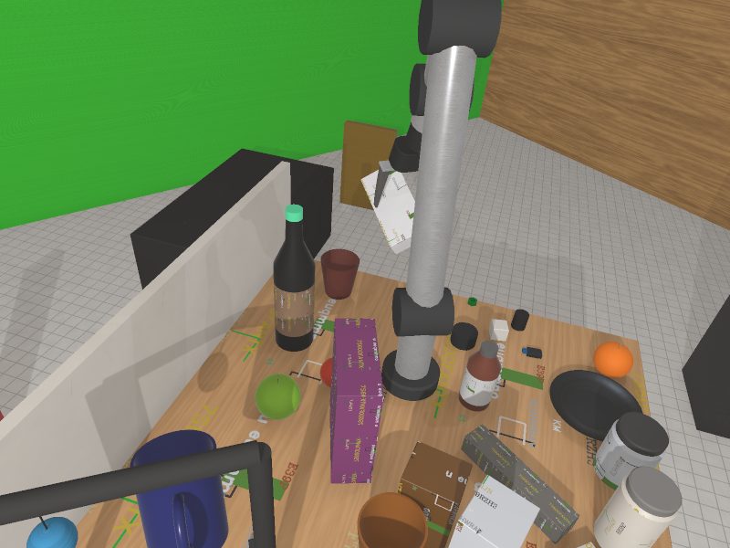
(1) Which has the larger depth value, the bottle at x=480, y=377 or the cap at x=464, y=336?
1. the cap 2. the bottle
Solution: 1
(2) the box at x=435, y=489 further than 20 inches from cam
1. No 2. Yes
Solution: 2
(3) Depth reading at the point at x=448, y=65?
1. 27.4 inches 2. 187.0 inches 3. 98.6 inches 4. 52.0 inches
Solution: 1
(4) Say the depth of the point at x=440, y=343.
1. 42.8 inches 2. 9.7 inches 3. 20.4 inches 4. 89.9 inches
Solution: 1
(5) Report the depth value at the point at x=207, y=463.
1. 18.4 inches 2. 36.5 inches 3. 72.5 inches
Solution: 1
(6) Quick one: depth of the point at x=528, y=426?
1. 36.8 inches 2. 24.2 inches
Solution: 1
